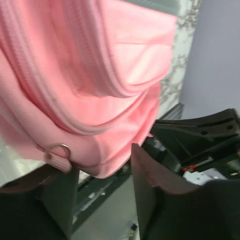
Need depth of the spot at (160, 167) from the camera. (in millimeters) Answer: 99
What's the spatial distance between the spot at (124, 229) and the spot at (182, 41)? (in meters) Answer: 0.777
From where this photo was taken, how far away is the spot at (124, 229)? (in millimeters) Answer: 846
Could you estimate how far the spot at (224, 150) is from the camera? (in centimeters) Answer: 27.6
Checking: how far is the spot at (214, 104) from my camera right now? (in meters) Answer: 0.732
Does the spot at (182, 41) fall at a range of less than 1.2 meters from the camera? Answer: yes
